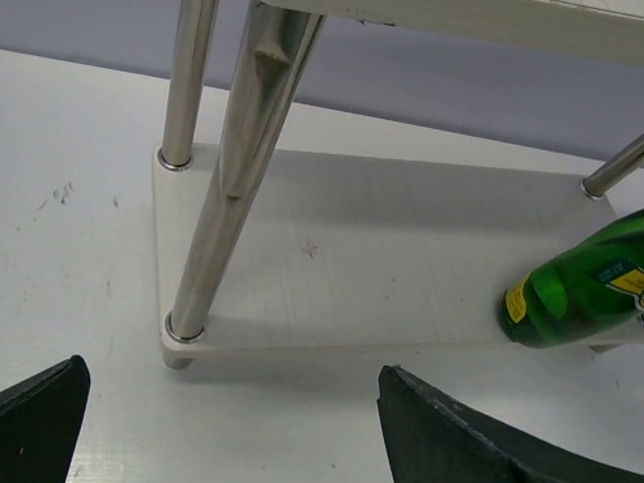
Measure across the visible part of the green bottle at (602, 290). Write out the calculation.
True size: about 7.0 cm
Edges: (576, 247), (621, 322)
Apparent size = sqrt((621 - 576)^2 + (322 - 247)^2) = 87 px
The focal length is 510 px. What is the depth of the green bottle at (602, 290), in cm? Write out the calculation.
Distance from the camera = focal length * true size / apparent size = 510 * 7.0 / 87 = 41.0 cm
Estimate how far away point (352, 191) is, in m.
0.47
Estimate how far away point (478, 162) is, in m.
0.63
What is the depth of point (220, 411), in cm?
42.3
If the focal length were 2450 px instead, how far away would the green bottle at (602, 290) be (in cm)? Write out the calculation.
Distance from the camera = focal length * true size / apparent size = 2450 * 7.0 / 87 = 197.1 cm
